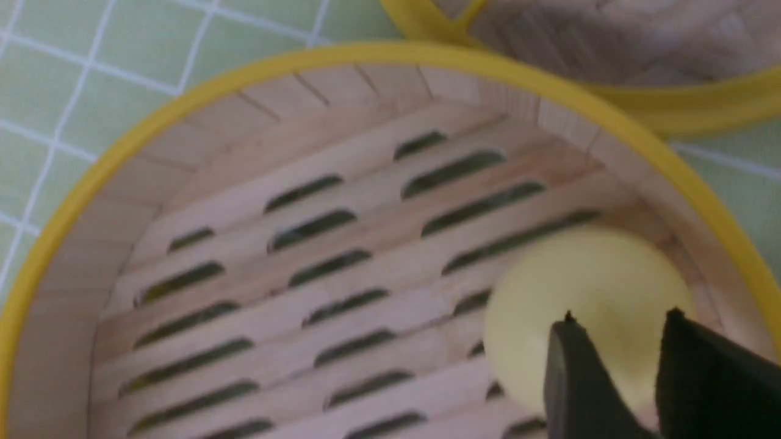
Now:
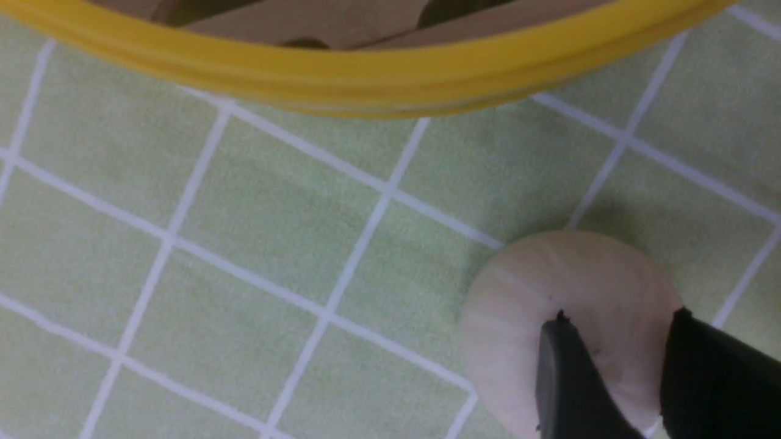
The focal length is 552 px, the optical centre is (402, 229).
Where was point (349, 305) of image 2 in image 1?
out of view
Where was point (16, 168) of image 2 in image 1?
out of view
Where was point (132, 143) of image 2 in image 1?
out of view
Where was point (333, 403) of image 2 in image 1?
out of view
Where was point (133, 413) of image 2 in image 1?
out of view
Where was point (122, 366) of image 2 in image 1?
out of view
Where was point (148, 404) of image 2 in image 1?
out of view
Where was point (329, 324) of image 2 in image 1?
out of view
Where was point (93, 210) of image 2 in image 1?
out of view
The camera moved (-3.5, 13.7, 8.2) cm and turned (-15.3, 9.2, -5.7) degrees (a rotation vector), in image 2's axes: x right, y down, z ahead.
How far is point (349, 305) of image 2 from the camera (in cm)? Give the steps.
Match in image 1: out of view, so can't triangulate
Depth by eye ≈ 15.7 cm
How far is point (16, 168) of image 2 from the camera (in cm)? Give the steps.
Match in image 1: out of view, so can't triangulate
Depth by eye ≈ 15.5 cm
